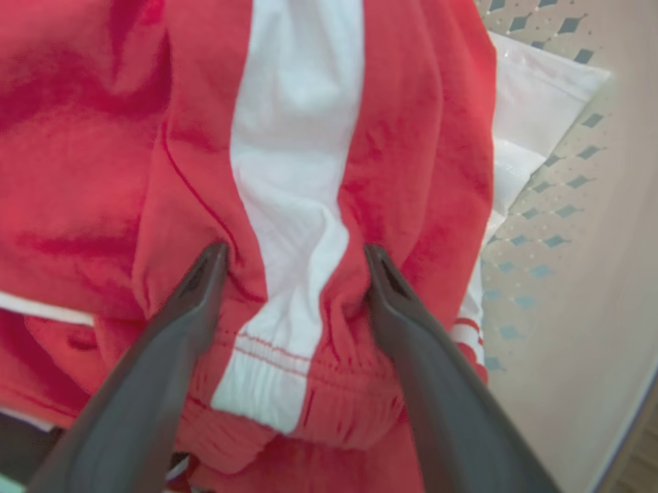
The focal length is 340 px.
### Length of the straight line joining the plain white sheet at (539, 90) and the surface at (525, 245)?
Roughly 6.7 cm in a straight line.

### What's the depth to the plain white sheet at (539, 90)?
That's 15.1 cm.

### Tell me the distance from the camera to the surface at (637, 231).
Maybe 11.3 cm.

